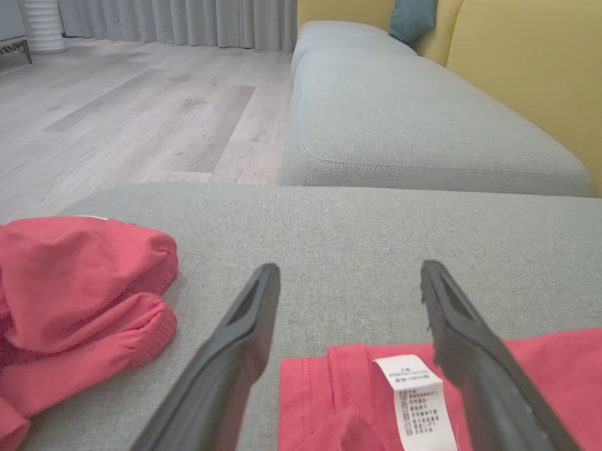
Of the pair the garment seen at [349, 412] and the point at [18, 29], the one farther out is the point at [18, 29].
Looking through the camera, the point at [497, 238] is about 31.7 cm away.
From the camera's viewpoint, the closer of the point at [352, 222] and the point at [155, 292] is the point at [155, 292].
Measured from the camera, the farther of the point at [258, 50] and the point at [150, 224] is the point at [258, 50].
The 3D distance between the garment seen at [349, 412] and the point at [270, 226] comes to 20.4 cm.
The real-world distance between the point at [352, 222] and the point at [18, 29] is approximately 298.4 cm.
